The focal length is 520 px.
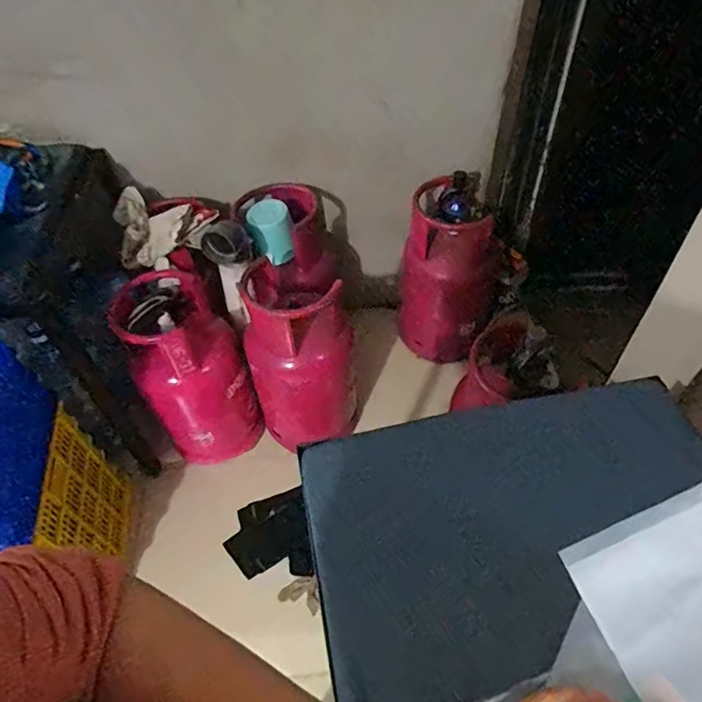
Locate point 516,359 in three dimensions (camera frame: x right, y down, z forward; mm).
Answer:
(354, 18, 1110)

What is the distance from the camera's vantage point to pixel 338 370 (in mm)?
1472

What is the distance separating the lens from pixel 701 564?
26.5cm

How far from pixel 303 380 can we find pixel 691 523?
117.1 centimetres

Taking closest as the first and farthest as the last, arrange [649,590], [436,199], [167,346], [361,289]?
1. [649,590]
2. [167,346]
3. [436,199]
4. [361,289]

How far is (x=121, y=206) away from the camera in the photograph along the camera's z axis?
4.744 feet

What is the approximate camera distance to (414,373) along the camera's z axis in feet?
6.37

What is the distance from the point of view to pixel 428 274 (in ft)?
5.53

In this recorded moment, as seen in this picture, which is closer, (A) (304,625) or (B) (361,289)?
(A) (304,625)

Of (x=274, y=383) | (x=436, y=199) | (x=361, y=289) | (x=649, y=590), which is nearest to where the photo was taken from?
(x=649, y=590)

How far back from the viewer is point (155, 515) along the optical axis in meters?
1.58

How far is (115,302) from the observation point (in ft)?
4.40

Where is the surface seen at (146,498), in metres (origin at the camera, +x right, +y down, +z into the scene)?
(-0.622, 0.448, 1.581)

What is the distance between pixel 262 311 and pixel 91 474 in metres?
0.62

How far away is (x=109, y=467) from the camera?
148.3 centimetres

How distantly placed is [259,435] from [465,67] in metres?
1.26

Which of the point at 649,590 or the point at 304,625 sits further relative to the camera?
the point at 304,625

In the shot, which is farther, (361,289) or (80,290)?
(361,289)

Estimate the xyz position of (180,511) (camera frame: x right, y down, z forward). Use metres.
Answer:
(-0.514, 0.485, 1.571)

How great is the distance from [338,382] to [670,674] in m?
1.26

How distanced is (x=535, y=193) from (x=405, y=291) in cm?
52.0

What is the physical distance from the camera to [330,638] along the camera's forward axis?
2.288 feet

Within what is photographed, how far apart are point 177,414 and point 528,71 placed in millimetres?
1366
